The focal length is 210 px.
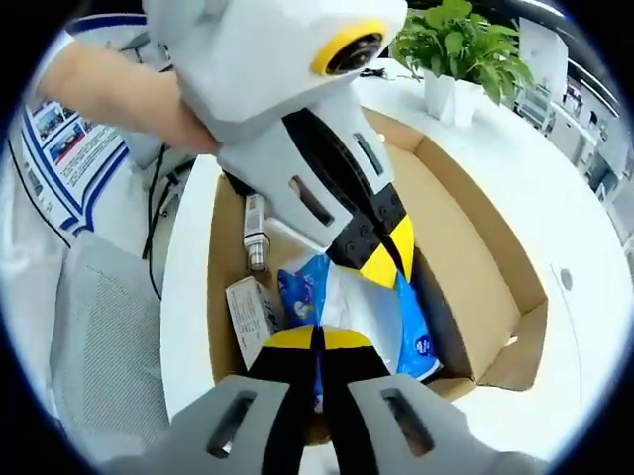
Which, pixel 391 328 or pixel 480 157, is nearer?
pixel 391 328

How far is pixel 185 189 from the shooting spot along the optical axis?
39.2cm

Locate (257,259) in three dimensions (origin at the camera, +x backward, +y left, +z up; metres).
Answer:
(-0.224, 0.068, -0.029)

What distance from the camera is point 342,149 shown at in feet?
0.328

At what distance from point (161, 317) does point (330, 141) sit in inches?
12.26

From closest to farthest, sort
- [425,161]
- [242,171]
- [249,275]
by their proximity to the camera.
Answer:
[242,171] < [249,275] < [425,161]

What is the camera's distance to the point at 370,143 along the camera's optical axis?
104 mm

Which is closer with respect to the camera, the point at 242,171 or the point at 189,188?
the point at 242,171

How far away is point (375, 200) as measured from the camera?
0.352 ft

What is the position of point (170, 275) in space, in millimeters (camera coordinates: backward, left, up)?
(-262, 229, -65)

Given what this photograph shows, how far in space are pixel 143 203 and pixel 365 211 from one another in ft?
6.837

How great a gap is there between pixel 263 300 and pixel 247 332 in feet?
0.107

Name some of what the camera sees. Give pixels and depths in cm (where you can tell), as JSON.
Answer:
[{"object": "small white carton", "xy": [253, 312], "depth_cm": 14.8}, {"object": "mesh chair", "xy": [95, 336]}, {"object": "potted plant", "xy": [461, 49]}, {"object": "soft pack", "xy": [362, 312], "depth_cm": 12.3}]

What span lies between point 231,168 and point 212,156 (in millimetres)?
476

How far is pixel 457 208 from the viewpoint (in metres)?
0.223

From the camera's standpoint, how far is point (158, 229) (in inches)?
59.85

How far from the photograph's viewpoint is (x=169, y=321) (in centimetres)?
21.7

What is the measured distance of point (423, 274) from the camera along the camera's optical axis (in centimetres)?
12.8
